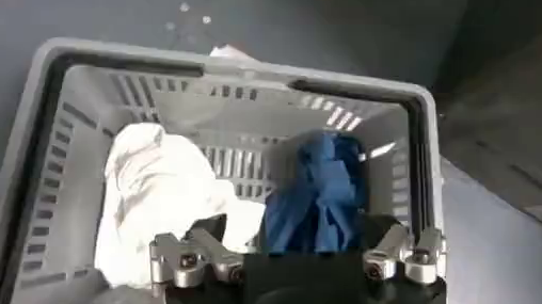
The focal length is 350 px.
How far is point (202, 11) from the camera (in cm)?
51.1
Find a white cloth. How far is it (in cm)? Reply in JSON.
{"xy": [145, 164], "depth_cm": 41.3}
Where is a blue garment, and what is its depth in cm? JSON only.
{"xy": [306, 224], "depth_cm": 41.9}
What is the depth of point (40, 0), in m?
0.485
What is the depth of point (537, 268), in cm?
50.1
